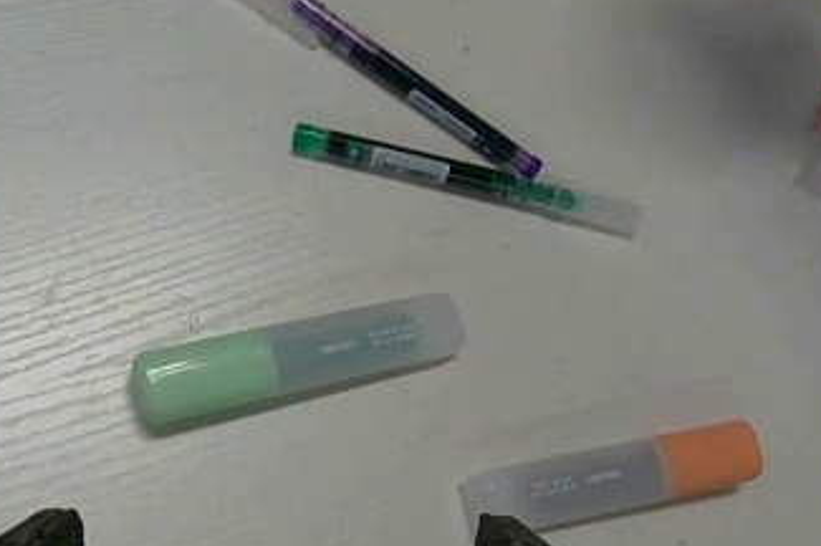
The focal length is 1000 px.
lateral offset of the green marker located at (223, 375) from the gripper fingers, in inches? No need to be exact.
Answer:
Laterally, the green marker located at (223, 375) lies away from the gripper tips by 1 inch left.
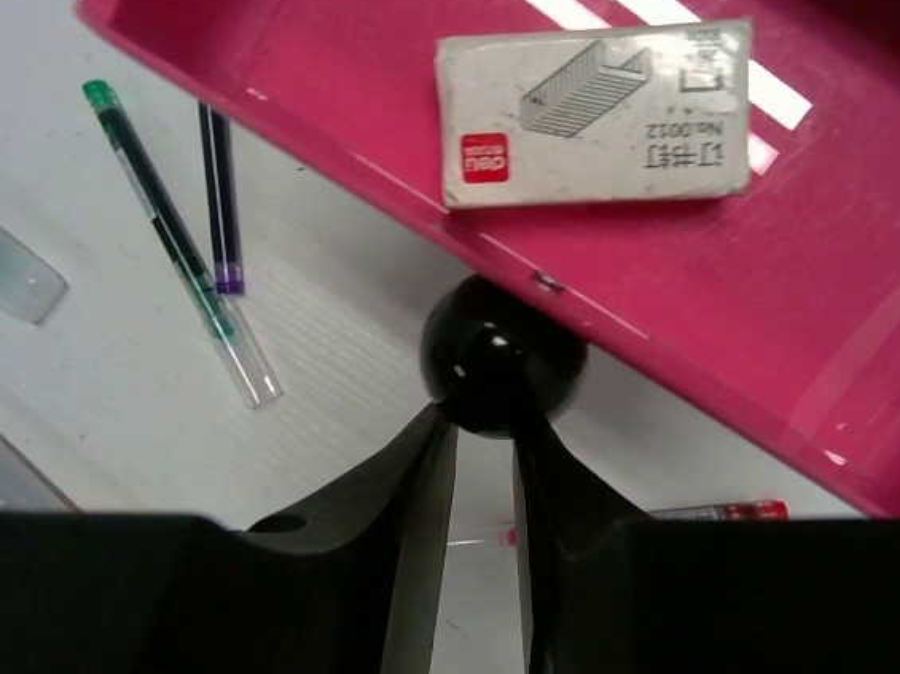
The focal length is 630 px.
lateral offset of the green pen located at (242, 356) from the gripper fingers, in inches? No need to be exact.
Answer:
Laterally, the green pen located at (242, 356) lies away from the gripper tips by 4 inches left.
